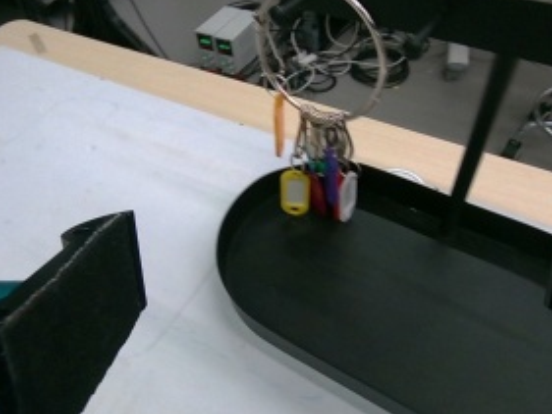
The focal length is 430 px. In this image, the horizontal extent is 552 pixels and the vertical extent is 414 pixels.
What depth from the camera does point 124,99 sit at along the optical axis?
48.4 centimetres

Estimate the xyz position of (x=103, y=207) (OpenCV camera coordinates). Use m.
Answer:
(-0.151, 0.000, 0.383)

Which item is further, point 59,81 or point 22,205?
point 59,81

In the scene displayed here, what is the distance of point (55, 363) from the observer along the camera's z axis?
6.4 centimetres

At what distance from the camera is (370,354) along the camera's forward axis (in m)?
0.275

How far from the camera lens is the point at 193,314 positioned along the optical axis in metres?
0.309

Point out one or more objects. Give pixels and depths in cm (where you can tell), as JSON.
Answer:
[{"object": "oval tray", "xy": [431, 336], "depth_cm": 27.9}, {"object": "key ring", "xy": [321, 38]}]

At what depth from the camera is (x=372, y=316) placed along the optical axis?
29.2 centimetres

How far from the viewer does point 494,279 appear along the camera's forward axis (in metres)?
0.299

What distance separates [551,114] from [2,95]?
4.644 ft

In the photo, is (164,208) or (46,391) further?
(164,208)

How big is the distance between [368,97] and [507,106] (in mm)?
467

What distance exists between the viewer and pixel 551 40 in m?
0.173

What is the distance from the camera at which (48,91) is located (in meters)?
0.509

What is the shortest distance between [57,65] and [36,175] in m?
0.195

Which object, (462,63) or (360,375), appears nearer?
(360,375)

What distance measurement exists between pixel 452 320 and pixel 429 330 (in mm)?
19

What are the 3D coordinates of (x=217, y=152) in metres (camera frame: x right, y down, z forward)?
(-0.056, -0.053, 0.413)
